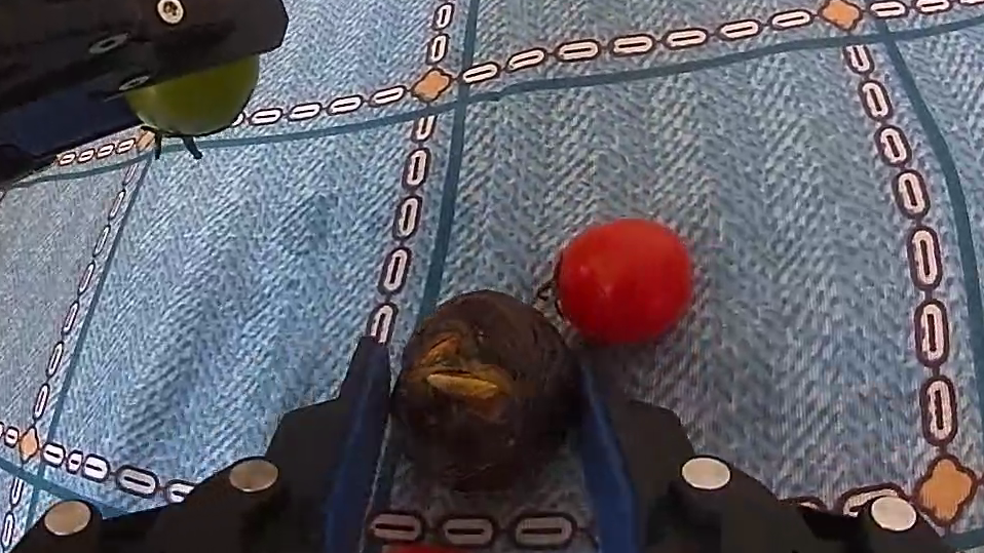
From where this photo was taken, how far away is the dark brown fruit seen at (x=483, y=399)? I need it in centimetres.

about 11 cm

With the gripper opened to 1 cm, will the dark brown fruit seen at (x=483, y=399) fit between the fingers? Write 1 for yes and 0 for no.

0

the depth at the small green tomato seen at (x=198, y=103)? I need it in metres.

about 0.12 m

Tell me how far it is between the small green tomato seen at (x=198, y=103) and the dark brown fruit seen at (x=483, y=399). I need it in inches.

about 3 in

